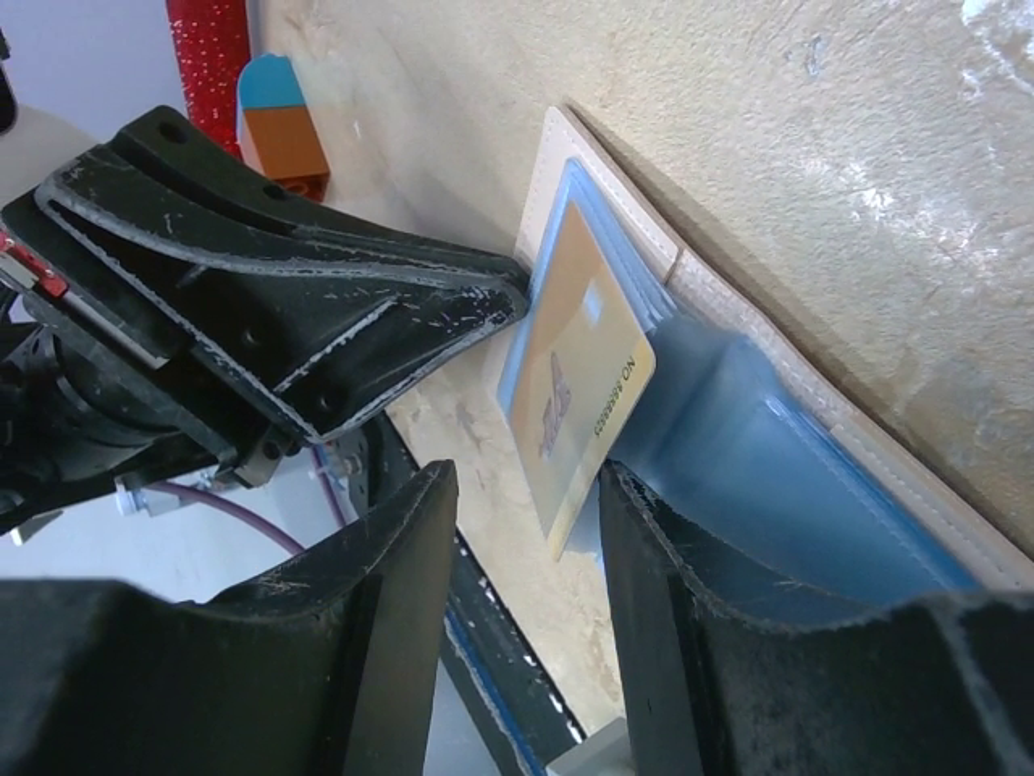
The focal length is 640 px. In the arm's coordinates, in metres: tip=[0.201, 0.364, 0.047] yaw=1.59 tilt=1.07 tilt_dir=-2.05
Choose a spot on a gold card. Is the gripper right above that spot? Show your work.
Gold card: pixel (587, 364)
Spot straight below the gripper: (574, 457)
Gap right in the picture: about -0.001 m
Gap up in the picture: about 0.024 m
Picture right, in the arm's axes = (cos(yaw), sin(yaw)) = (cos(1.59), sin(1.59)) = (-0.019, 1.000)
Picture up, in the arm's axes = (-sin(yaw), cos(yaw)) = (-1.000, -0.019)
Move = gap right * picture right + gap up * picture up = -0.001 * (-0.019, 1.000) + 0.024 * (-1.000, -0.019) = (-0.024, -0.001) m
New position = tip + move = (0.201, 0.364) + (-0.024, -0.001) = (0.177, 0.363) m
Distance to move = sqrt((-0.024)^2 + (-0.001)^2) = 0.024 m
Lined up (within 0.02 m)? 0.024 >= 0.02, so no
